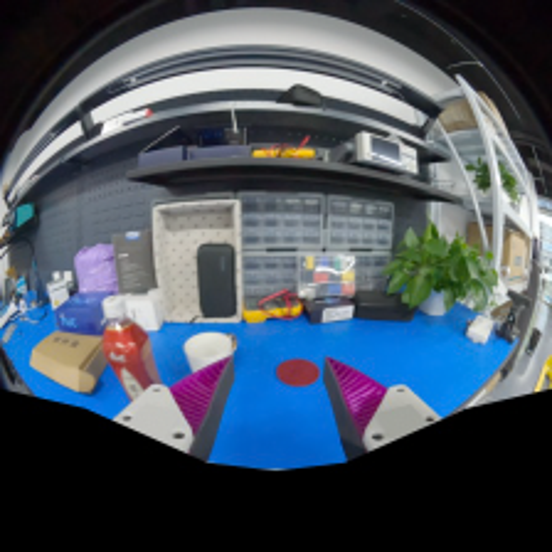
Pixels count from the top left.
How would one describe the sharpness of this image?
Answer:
Somewhat soft and low in detail
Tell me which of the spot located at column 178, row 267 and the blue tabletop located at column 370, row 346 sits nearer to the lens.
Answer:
the blue tabletop
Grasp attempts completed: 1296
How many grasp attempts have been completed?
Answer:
1296 grasp attempts
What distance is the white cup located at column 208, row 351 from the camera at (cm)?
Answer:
39.9 cm
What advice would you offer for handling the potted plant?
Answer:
Hold it by its pot and keep it upright so that the leaves are not damaged.
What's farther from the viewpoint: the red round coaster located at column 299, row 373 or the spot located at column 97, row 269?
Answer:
the spot located at column 97, row 269
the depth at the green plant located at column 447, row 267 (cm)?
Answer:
51.9 cm
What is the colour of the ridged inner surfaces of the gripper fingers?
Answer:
Purple-magenta
